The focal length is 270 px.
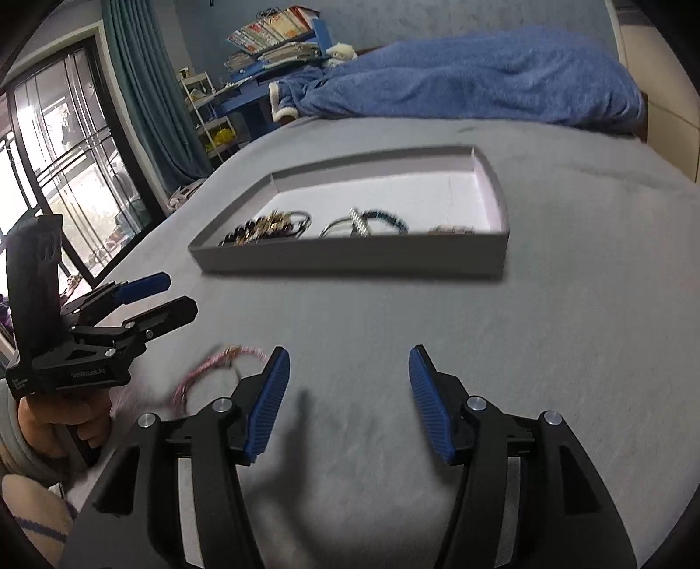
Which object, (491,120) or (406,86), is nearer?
(491,120)

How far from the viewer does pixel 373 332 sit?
0.160 m

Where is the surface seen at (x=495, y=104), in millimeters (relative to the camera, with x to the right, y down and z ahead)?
(456, -557, 589)

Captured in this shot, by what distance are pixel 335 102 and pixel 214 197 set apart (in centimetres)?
63.4

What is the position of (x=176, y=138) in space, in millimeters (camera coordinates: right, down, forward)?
(-1272, -1103, 1484)

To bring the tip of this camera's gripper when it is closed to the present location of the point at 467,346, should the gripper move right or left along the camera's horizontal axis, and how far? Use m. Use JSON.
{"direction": "right", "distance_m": 0.065}

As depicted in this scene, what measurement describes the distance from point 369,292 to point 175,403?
0.530ft

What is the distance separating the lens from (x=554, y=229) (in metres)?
0.184

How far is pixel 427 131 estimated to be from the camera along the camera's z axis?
1.685ft

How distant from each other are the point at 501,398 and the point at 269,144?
2.640ft

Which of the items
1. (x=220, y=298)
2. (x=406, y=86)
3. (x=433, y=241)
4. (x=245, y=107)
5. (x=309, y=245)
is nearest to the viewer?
(x=433, y=241)

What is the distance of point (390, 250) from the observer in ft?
0.568

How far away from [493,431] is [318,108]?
107.0 cm

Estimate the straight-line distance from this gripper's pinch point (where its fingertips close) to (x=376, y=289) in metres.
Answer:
0.069

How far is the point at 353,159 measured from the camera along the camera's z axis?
322 mm

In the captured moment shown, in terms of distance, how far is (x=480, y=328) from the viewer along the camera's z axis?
0.465 feet

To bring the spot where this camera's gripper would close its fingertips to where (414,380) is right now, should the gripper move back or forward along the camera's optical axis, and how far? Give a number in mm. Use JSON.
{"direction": "back", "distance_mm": 19}

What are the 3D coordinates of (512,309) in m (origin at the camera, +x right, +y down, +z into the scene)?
(0.103, 0.014, 0.143)

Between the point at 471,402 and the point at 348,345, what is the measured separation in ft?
0.303

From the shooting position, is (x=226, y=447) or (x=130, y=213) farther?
(x=130, y=213)

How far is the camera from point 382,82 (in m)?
0.745

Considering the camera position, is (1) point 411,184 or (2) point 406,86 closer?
(1) point 411,184

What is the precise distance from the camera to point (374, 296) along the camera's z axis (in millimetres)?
183

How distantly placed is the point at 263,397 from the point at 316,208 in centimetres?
26.0

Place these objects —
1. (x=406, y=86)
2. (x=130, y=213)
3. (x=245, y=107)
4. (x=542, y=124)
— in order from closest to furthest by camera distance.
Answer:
1. (x=542, y=124)
2. (x=406, y=86)
3. (x=245, y=107)
4. (x=130, y=213)

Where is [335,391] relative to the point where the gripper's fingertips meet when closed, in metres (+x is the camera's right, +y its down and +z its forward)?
(-0.007, 0.020, 0.008)

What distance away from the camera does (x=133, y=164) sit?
4.697 ft
